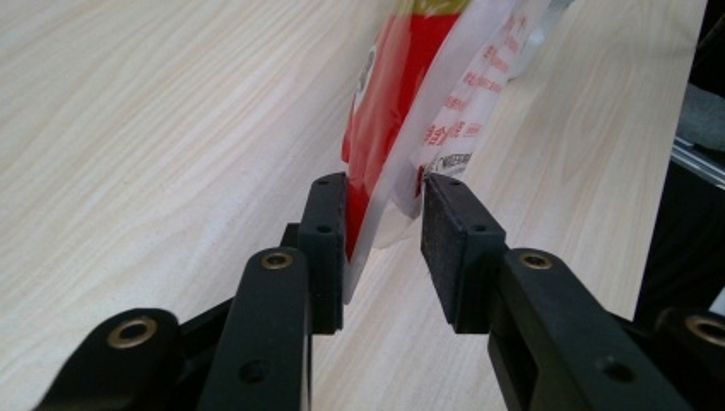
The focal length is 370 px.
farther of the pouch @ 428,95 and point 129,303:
point 129,303
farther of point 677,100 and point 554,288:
point 677,100
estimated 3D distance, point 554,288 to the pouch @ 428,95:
5 cm
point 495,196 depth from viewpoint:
24 cm
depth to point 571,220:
24 cm
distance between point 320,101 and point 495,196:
13 cm
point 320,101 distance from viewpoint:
25 cm
